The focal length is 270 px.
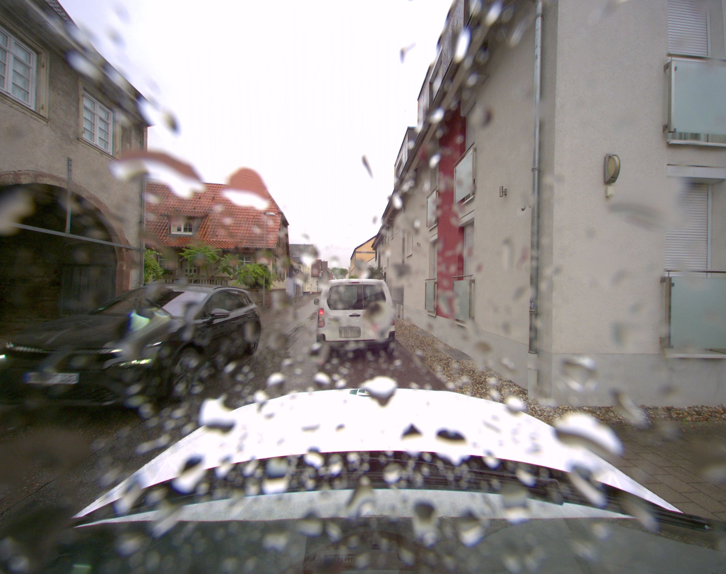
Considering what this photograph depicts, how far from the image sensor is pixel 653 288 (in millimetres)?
3770

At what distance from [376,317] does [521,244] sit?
10.0 ft

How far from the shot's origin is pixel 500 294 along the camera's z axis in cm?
486

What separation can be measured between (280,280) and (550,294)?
22836mm

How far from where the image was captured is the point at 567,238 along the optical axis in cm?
368

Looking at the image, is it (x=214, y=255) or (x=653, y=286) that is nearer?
(x=653, y=286)

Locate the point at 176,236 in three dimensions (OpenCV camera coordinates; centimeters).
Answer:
(-1307, -326, 1857)

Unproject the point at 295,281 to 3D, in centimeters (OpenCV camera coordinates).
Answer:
(-1124, -56, 4218)

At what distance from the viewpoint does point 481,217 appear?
5.65m

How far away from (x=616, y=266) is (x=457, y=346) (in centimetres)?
369

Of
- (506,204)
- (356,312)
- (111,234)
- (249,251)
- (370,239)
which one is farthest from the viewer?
(370,239)

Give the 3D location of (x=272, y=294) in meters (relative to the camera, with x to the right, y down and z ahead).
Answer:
(-7.13, 0.64, 20.36)

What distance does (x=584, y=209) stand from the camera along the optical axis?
3.71 m

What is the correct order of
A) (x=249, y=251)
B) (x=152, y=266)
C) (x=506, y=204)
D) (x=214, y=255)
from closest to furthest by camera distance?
(x=506, y=204)
(x=152, y=266)
(x=214, y=255)
(x=249, y=251)

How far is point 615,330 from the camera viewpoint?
147 inches

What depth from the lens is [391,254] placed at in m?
18.6

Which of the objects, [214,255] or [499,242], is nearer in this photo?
[499,242]

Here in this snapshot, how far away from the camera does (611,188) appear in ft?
12.2

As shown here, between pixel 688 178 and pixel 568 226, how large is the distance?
190 cm

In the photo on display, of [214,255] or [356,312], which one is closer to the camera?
[356,312]

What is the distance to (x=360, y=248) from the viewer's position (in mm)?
54516

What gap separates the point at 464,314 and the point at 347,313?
8.60 feet

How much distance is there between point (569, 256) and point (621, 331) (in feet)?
4.12
